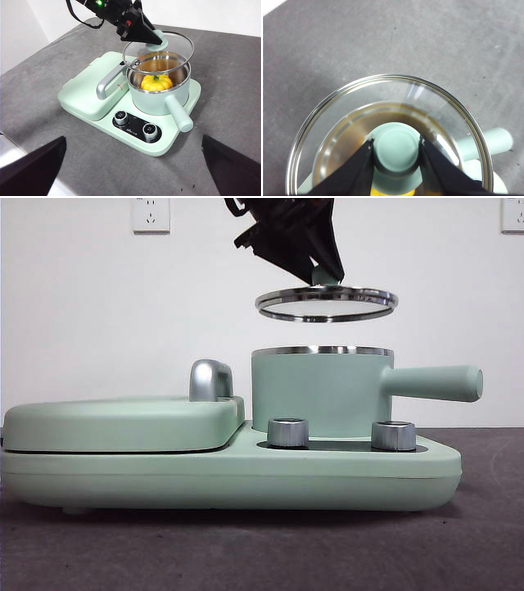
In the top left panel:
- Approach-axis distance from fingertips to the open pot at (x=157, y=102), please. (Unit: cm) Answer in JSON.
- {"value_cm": 28.6}
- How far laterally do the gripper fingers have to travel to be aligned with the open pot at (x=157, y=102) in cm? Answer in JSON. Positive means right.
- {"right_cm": 5.4}
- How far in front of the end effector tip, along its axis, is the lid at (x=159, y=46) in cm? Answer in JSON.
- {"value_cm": 34.9}
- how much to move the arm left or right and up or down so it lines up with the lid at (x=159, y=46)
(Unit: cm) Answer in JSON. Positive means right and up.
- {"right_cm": 6.1, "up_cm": 2.6}
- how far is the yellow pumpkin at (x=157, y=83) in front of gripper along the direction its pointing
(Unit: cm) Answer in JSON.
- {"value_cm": 34.6}
